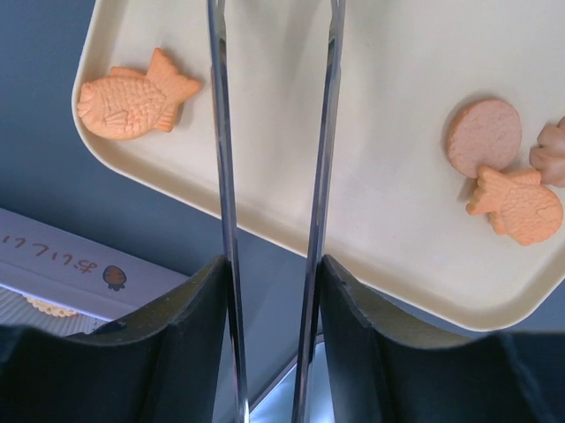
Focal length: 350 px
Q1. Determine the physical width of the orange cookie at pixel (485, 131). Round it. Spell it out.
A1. Four centimetres.

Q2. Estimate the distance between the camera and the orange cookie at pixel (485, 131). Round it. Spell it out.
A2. Nineteen centimetres.

